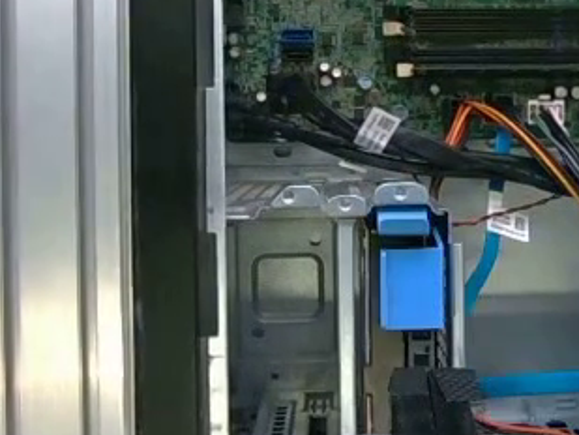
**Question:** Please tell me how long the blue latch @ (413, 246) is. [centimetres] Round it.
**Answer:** ~4 centimetres

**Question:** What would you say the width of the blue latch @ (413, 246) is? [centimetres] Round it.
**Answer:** ~2 centimetres

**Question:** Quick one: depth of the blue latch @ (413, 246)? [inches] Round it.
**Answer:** ~10 inches

